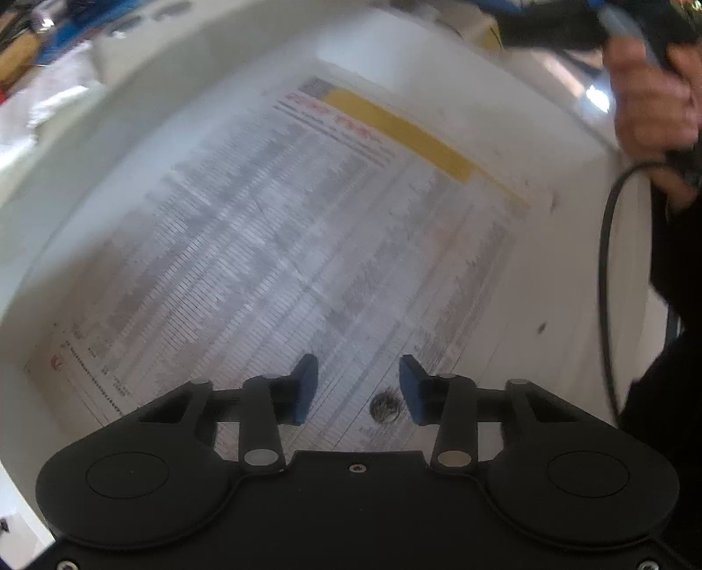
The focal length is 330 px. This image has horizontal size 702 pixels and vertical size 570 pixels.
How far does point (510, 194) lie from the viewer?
24.5 centimetres

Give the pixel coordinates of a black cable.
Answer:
(603, 280)

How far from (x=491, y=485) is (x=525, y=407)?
0.114 ft

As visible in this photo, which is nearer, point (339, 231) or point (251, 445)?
point (251, 445)

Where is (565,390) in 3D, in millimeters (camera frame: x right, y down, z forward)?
(148, 75, 189)

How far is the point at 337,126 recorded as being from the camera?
0.25 meters

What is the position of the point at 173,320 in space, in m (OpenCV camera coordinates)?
(-0.117, 0.024, 0.186)

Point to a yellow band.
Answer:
(399, 132)

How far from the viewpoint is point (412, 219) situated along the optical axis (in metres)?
0.23

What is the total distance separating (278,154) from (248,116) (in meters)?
0.05

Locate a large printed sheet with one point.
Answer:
(285, 246)

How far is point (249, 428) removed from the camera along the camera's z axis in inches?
2.77

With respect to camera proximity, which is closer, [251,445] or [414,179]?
[251,445]

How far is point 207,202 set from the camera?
21.3 cm

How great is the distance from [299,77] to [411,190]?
156 mm

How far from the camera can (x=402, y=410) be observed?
18.3 centimetres

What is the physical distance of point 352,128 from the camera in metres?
0.25

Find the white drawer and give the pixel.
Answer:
(570, 263)

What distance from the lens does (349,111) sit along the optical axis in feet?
0.84

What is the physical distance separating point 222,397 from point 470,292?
0.17m

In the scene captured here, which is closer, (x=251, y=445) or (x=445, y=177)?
(x=251, y=445)
